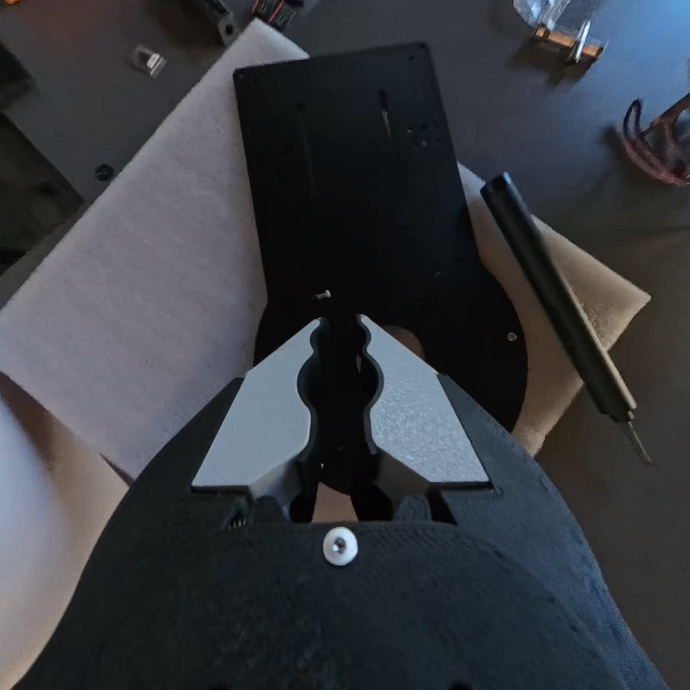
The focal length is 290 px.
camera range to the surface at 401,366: 9.9 cm
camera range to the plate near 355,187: 18.1 cm
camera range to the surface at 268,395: 8.8 cm
